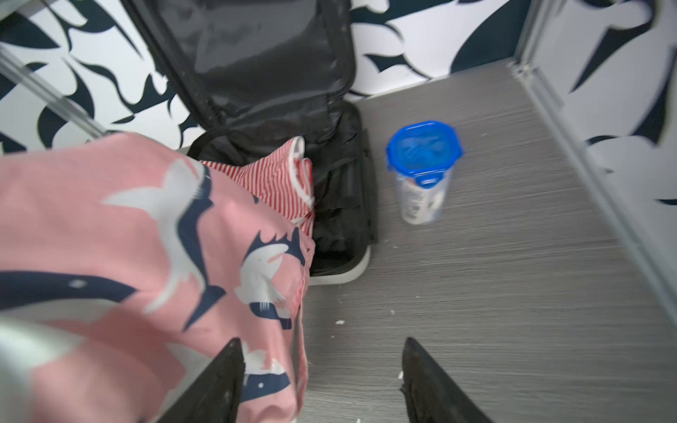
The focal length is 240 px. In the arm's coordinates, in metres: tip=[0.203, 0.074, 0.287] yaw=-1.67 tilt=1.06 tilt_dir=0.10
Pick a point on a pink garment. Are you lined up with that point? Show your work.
Pink garment: at (149, 265)
Spot straight below the gripper: (394, 363)
Offset right in the image ≈ -0.090 m
Offset up in the image ≈ 0.038 m
Image right, in the arm's axes = (cos(yaw), sin(yaw)) = (cos(-1.67), sin(-1.67)) = (-0.099, -0.995)
Image up, in the arm's axes = (-sin(yaw), cos(yaw)) = (0.995, -0.099)
Move = offset right × image right + offset up × image up = -0.090 × (-0.099, -0.995) + 0.038 × (0.995, -0.099) = (0.047, 0.086) m
New position = tip + move = (0.203, 0.074) + (0.047, 0.086) = (0.250, 0.160) m
Distance to move = √(0.047² + 0.086²) = 0.098 m
Lined up (within 0.02 m)? 0.098 ≥ 0.02, so no
